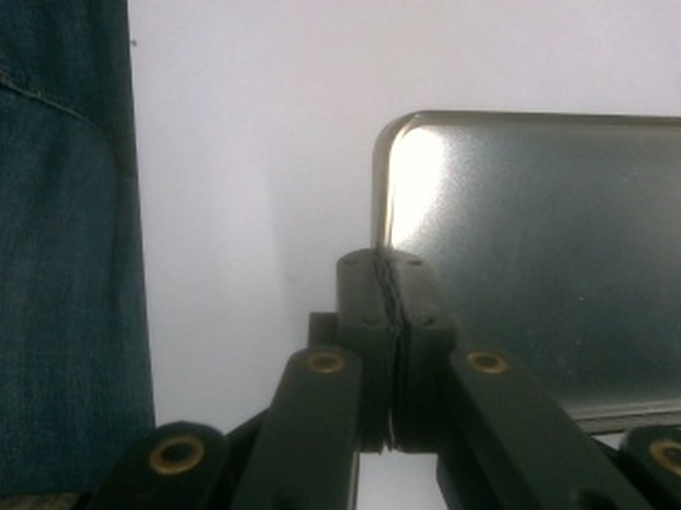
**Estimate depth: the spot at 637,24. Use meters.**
0.208 meters

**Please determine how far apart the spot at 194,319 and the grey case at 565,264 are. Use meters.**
0.136 meters

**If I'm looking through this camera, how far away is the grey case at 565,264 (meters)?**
0.165 meters

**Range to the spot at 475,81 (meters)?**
0.200 meters

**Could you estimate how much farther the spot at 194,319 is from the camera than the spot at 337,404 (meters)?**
0.108 meters

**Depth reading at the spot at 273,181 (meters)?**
0.187 meters

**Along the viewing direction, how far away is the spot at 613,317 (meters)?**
0.169 meters

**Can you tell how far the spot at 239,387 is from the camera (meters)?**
0.166 meters

